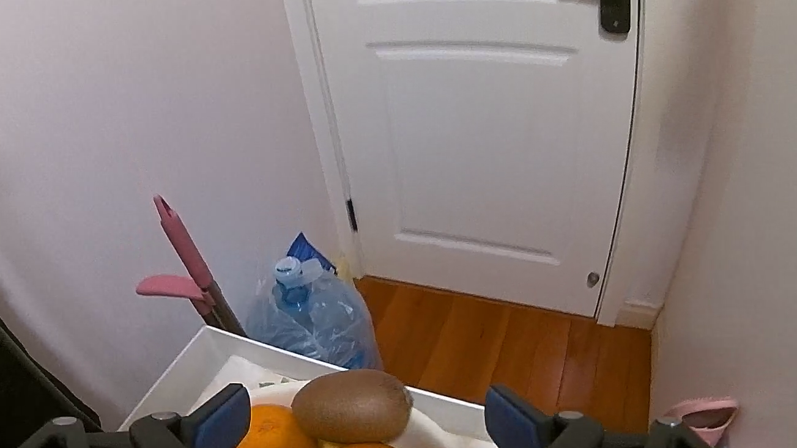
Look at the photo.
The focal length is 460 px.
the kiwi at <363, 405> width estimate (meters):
0.04
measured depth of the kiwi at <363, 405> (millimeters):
218
